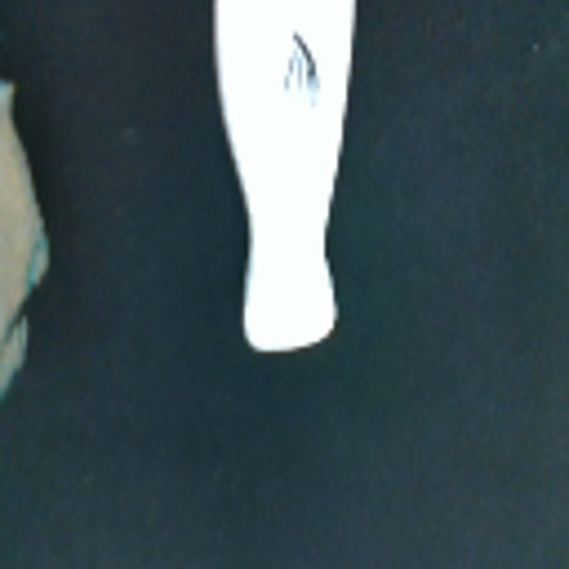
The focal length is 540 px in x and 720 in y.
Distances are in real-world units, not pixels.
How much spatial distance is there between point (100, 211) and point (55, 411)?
0.187ft

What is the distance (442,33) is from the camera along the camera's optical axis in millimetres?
138

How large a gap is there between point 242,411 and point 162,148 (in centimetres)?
6.8

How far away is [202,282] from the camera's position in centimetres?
15.9

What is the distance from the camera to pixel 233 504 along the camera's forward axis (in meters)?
0.187

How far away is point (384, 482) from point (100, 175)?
118 millimetres

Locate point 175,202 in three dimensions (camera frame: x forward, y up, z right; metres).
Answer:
(0.151, 0.018, -0.030)

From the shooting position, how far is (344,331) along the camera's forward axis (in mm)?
167

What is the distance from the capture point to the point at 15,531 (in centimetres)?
19.5

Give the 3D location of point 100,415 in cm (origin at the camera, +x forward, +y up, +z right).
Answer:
(17.7, -3.1, -6.0)

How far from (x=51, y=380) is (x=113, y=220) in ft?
0.162

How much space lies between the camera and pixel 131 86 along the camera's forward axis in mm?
141

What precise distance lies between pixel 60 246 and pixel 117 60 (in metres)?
0.046

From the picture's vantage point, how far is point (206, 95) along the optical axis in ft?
0.467

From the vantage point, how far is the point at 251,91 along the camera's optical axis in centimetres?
13.6

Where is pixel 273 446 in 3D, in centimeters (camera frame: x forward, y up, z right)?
(18.1, -3.9, -0.3)

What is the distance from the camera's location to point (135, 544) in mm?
194

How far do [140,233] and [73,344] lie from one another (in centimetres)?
3.8

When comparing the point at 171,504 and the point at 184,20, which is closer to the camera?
the point at 184,20
